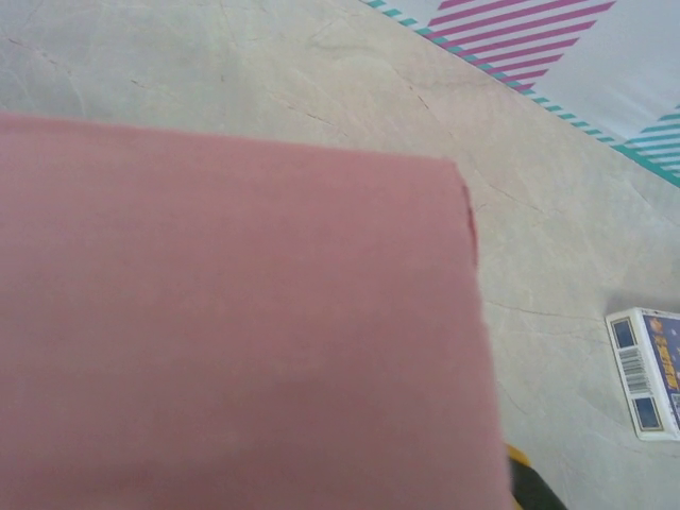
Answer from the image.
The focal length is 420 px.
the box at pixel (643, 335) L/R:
right
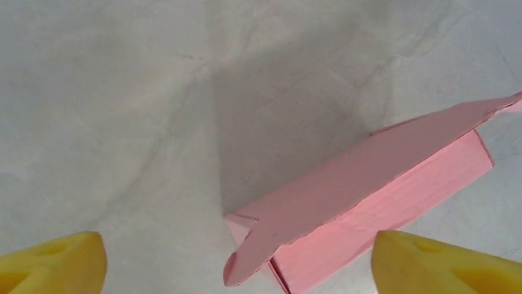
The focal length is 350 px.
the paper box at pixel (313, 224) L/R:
right
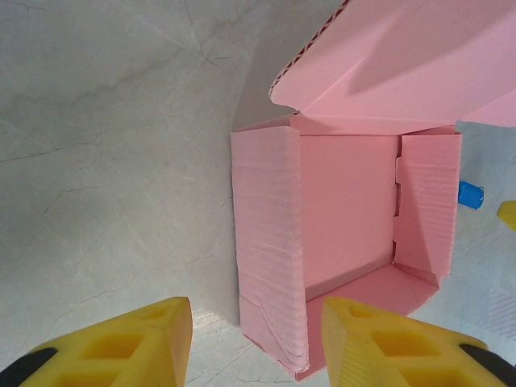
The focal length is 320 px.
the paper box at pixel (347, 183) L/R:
right
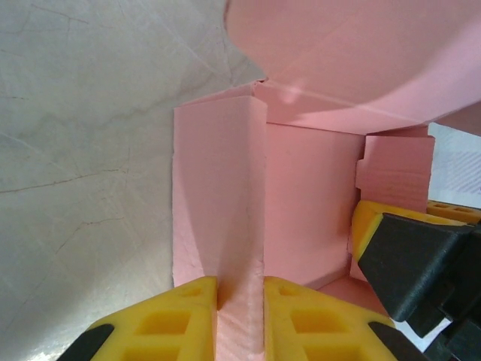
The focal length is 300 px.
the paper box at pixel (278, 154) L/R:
right
